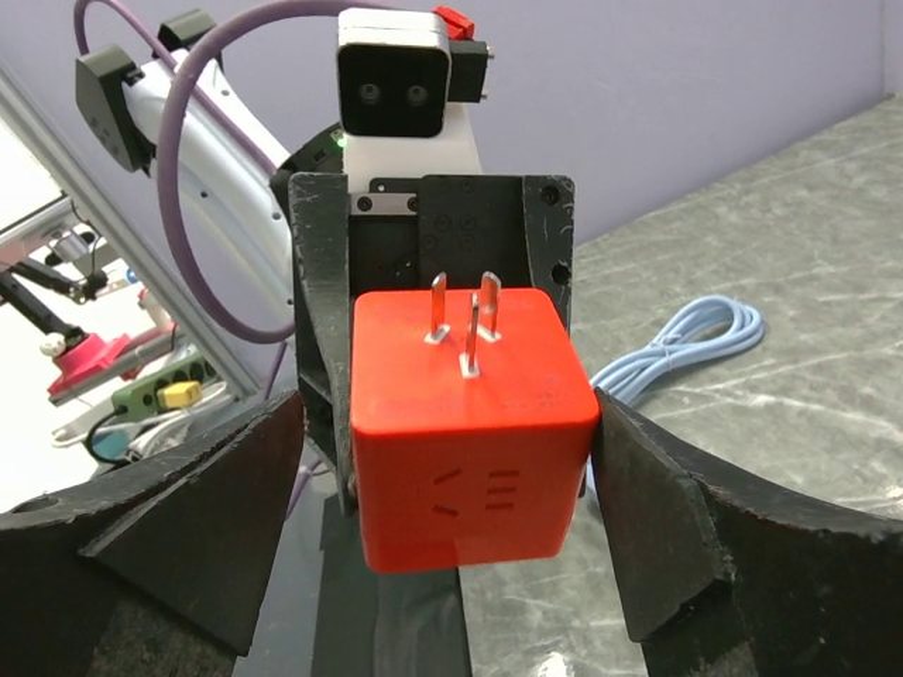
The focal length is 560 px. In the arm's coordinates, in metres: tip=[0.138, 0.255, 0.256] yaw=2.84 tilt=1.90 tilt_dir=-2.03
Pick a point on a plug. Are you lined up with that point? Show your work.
Plug: at (474, 408)
Going straight down, the gripper lands at: (442, 404)
Gap right in the picture ~ 0.012 m
Gap up in the picture ~ -0.016 m
Picture right, in the arm's axes = (cos(yaw), sin(yaw)) = (cos(2.84), sin(2.84)) = (-0.955, 0.297)
Picture up, in the arm's axes = (-sin(yaw), cos(yaw)) = (-0.297, -0.955)
Move = gap right * picture right + gap up * picture up = 0.012 * (-0.955, 0.297) + (-0.016) * (-0.297, -0.955) = (-0.007, 0.019) m
Target = tip + move = (0.138, 0.255) + (-0.007, 0.019) = (0.131, 0.274) m
Length of the move = sqrt((-0.007)**2 + 0.019**2) = 0.02025 m
Lined up (within 0.02 m)? 0.02025 >= 0.02, so no
